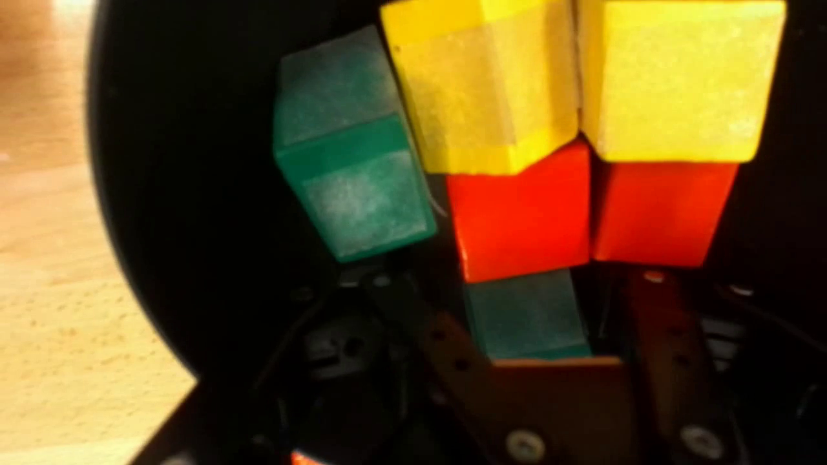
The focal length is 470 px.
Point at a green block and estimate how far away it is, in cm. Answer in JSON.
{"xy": [343, 146], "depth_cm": 9.3}
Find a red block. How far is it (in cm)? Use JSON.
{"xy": [521, 214], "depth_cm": 11.8}
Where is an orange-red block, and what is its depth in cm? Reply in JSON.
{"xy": [659, 199], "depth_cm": 11.0}
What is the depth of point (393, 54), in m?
0.09
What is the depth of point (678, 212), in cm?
11.2
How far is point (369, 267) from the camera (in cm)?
12.4
